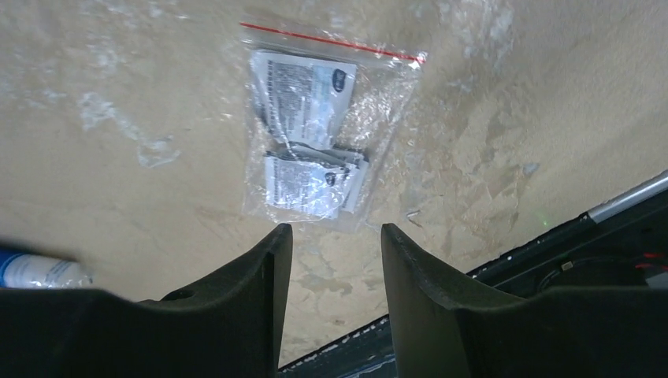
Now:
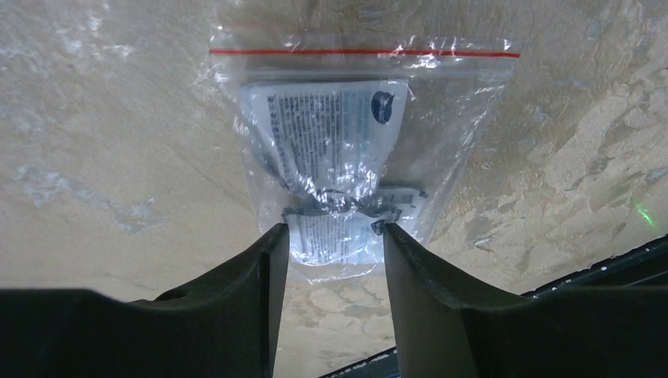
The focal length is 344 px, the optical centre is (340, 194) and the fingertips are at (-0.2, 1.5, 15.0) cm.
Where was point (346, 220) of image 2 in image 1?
[308, 169]
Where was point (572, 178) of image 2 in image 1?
[472, 163]
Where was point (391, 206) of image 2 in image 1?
[341, 163]
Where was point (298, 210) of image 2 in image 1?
[276, 154]
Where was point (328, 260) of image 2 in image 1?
[292, 205]
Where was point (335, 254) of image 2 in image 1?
[298, 200]
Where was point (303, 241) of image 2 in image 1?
[276, 184]
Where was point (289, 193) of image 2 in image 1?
[271, 138]
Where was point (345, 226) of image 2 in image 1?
[307, 174]
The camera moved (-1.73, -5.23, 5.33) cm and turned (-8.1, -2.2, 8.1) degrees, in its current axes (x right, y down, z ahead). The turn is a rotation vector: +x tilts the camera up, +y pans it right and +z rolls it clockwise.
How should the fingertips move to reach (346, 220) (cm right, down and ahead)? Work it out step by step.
Same point in image 1: (308, 169)
Lens distortion: small
Corrected for the turn = (308, 169) rotated by (8.1, 2.2, -8.1) degrees = (314, 124)
Shift in y = 124 − 220 = -96 px
Pixels from centre = 124 − 194 = -70 px
Depth = (focal length × move down − pixels from centre × move ahead) ÷ shift = (344 × (-5.23) − (-70) × 5.33) ÷ (-96) = (-1799.12 − (-373.1)) ÷ (-96) = -1426.02 ÷ (-96) = 14.9 cm
Right of the camera = (x − centre x) × depth ÷ focal length = (346 − 340) × 14.9 ÷ 344 = 0.3 cm
Down from the camera = (y − centre y) × depth ÷ focal length = (220 − 194) × 14.9 ÷ 344 = 1.1 cm
Offset = (right, down, depth) − fingertips = (0.3, 1.1, 14.9) − (-0.2, 1.5, 15.0) = (0.5, -0.4, -0.1) cm
Between the fingers? yes
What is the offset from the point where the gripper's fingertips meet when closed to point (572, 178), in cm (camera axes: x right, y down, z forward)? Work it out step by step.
Same point in image 1: (472, 163)
Lens distortion: small
Corrected for the turn = (472, 163) rotated by (8.1, 2.2, -8.1) degrees = (482, 92)
Shift in x = 482 − 572 = -90 px
Pixels from centre = 482 − 340 = 142 px
Depth = (focal length × move right − pixels from centre × move ahead) ÷ shift = (344 × (-1.73) − 142 × 5.33) ÷ (-90) = (-595.12 − 756.86) ÷ (-90) = -1351.98 ÷ (-90) = 15.0 cm
Right of the camera ≈ 10.3 cm
Down from the camera ≈ -0.7 cm
Offset = (right, down, depth) − fingertips = (10.3, -0.7, 15.0) − (-0.2, 1.5, 15.0) = (10.5, -2.2, 0.0) cm
Between the fingers? no
